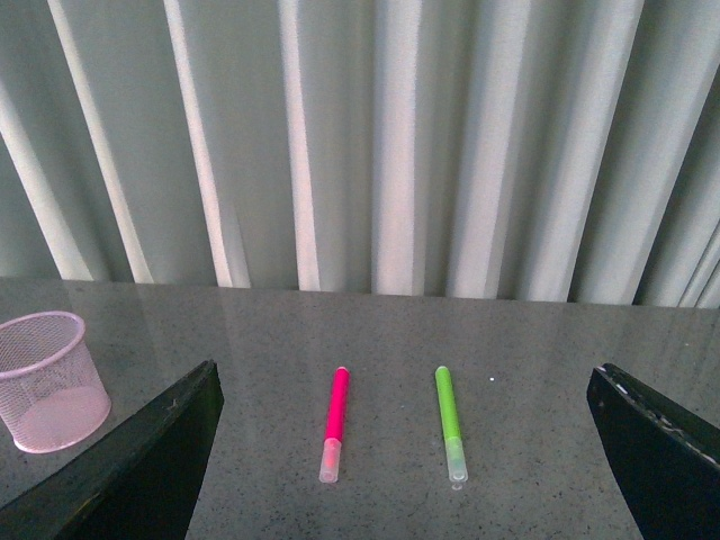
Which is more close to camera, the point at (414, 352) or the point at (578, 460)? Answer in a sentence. The closer one is the point at (578, 460).
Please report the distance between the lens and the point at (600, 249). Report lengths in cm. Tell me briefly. 59.9 centimeters or so.
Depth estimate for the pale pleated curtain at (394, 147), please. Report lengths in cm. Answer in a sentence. It's about 54.1 centimeters away.
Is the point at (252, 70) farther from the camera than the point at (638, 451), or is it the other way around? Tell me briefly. The point at (252, 70).
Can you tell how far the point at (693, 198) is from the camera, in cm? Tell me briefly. Around 54.3 centimeters.
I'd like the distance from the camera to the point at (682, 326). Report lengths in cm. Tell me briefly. Close to 58.0 centimeters.
